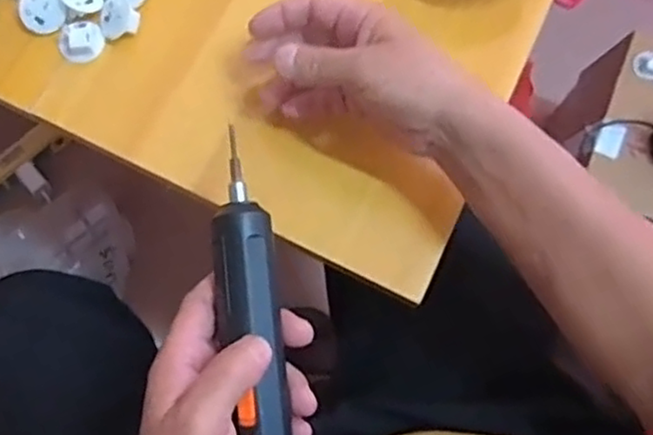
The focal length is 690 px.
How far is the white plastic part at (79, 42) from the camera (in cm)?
50.6
